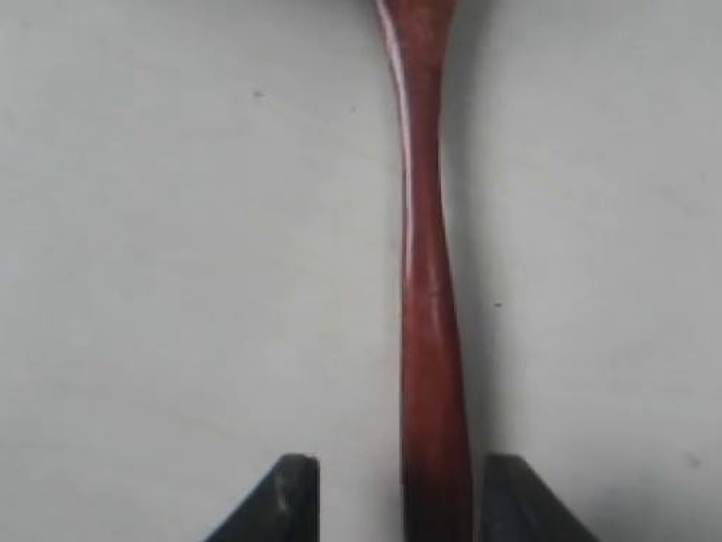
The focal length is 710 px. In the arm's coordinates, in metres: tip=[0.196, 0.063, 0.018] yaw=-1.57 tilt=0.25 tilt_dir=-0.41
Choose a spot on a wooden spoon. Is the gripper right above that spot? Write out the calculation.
Wooden spoon: at (415, 25)
Going straight down, the gripper lands at: (391, 455)
Error right in the picture: about 0.004 m
Error up in the picture: about 0.085 m
Picture right, in the arm's axes = (cos(yaw), sin(yaw)) = (cos(-1.57), sin(-1.57)) = (0.001, -1.000)
Picture up, in the arm's axes = (-sin(yaw), cos(yaw)) = (1.000, 0.001)
Move = error right * picture right + error up * picture up = 0.004 * (0.001, -1.000) + 0.085 * (1.000, 0.001) = (0.085, -0.004) m
Goal = tip + move = (0.196, 0.063) + (0.085, -0.004) = (0.281, 0.059) m
Distance to move = sqrt(0.085^2 + (-0.004)^2) = 0.085 m
Lined up (within 0.02 m)? 0.085 >= 0.02, so no
